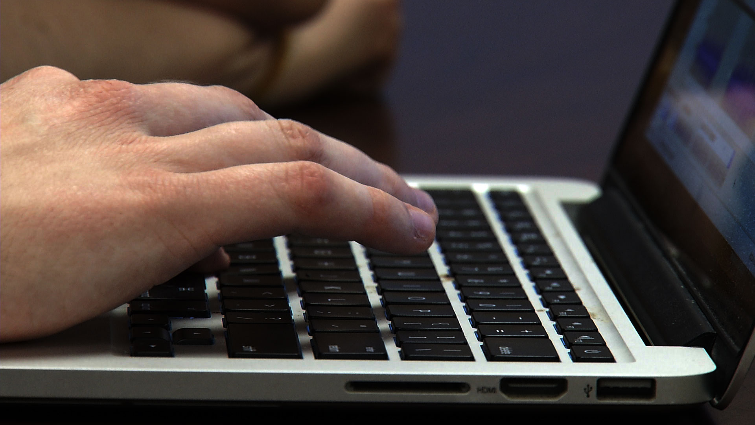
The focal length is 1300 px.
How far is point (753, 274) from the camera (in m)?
0.287
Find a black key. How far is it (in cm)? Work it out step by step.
Pixel: (171, 308)
Opposite edges: (128, 306), (209, 310)
Span in the image = √((209 − 128)² + (310 − 306)²) = 81 px
Real span ≈ 1.8 cm
Depth = focal length × real span ÷ span in the image = 1300 × 1.8 ÷ 81 = 28.9 cm
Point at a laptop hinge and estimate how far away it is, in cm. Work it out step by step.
Pixel: (641, 273)
Opposite edges: (592, 202), (708, 352)
Span in the image = √((708 − 592)² + (352 − 202)²) = 190 px
Real span ≈ 4.8 cm
Depth = focal length × real span ÷ span in the image = 1300 × 4.8 ÷ 190 = 32.8 cm
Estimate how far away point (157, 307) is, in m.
0.289
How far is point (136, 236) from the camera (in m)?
0.275
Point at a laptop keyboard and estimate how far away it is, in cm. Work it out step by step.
Pixel: (396, 296)
Opposite edges: (128, 311), (570, 288)
Span in the image = √((570 − 128)² + (311 − 288)²) = 443 px
Real span ≈ 10.3 cm
Depth = focal length × real span ÷ span in the image = 1300 × 10.3 ÷ 443 = 30.2 cm
